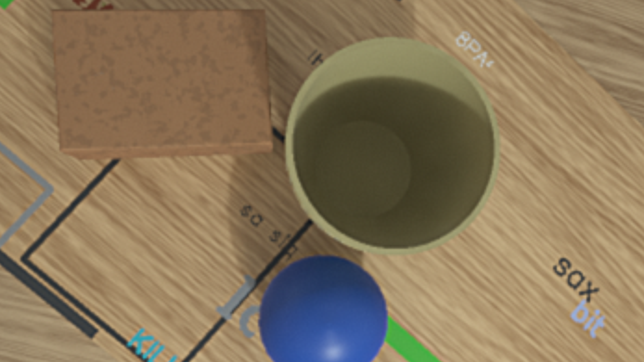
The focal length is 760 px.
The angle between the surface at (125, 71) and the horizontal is 0°.
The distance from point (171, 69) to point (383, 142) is 102 millimeters.
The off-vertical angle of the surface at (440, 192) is 11°.
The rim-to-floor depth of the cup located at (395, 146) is 89 millimeters.
